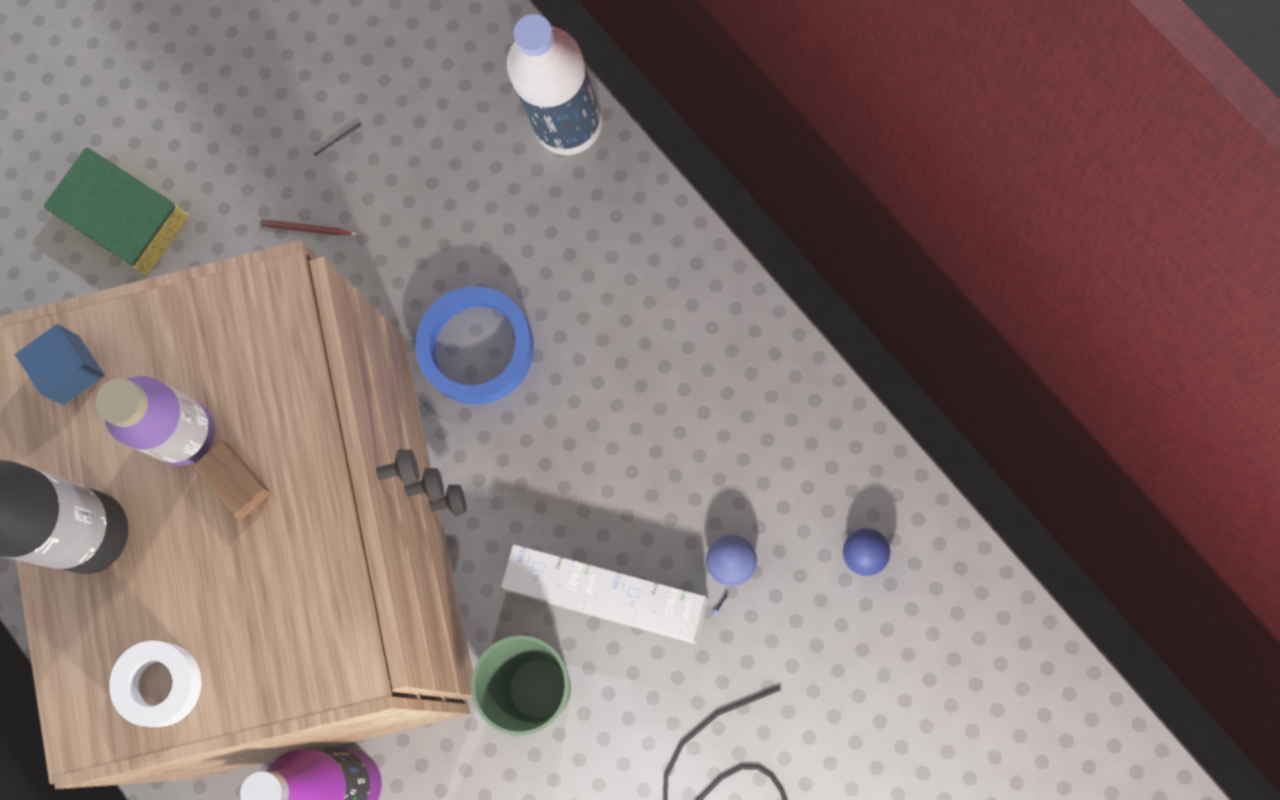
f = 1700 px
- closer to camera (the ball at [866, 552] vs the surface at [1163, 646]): The ball at [866, 552]
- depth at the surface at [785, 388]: 1.47 m
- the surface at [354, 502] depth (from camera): 1.23 m
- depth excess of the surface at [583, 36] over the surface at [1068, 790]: 0.83 m
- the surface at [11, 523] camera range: 1.06 m
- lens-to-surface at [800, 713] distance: 1.41 m
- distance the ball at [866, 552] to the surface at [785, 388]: 0.16 m
